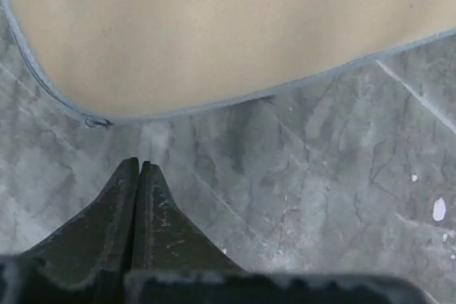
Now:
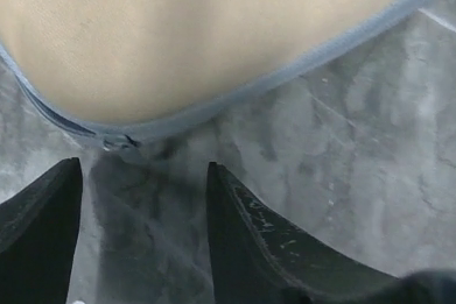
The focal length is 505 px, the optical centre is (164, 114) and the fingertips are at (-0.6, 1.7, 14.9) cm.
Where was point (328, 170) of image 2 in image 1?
[285, 185]
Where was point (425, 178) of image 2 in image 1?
[359, 197]
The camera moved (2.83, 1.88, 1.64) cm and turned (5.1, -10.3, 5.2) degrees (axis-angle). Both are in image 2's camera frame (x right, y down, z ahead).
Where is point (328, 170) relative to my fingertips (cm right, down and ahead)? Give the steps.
Match in image 1: (285, 185)
Lens distortion: small
With the camera's turn undone = (285, 185) rotated by (-5.1, 10.3, -5.2) degrees = (398, 221)
Disparity in x = 398 - 328 = 70 px
Pixels from centre = 398 - 164 = 234 px
Depth = (focal length * move right - pixels from centre * move ahead) / disparity = (505 * 2.83 - 234 * 1.64) / 70 = (1429.15 - 383.76) / 70 = 1045.39 / 70 = 14.9 cm
Right of the camera = (x - centre x) * depth / focal length = (328 - 164) * 14.9 / 505 = 4.8 cm
Down from the camera = (y - centre y) * depth / focal length = (170 - 114) * 14.9 / 505 = 1.7 cm
Offset = (right, down, depth) - fingertips = (4.8, 1.7, 14.9) - (-0.6, 1.7, 14.9) = (5.4, 0.0, 0.0) cm
Between the fingers? no
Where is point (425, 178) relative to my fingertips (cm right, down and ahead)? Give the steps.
Match in image 1: (359, 197)
Lens distortion: small
With the camera's turn undone = (359, 197) rotated by (-5.1, 10.3, -5.2) degrees = (487, 230)
Disparity in x = 487 - 425 = 62 px
Pixels from centre = 487 - 164 = 323 px
Depth = (focal length * move right - pixels from centre * move ahead) / disparity = (505 * 2.83 - 323 * 1.64) / 62 = (1429.15 - 529.72) / 62 = 899.43 / 62 = 14.5 cm
Right of the camera = (x - centre x) * depth / focal length = (425 - 164) * 14.5 / 505 = 7.5 cm
Down from the camera = (y - centre y) * depth / focal length = (178 - 114) * 14.5 / 505 = 1.8 cm
Offset = (right, down, depth) - fingertips = (7.5, 1.8, 14.5) - (-0.6, 1.7, 14.9) = (8.1, 0.1, -0.4) cm
Between the fingers? no
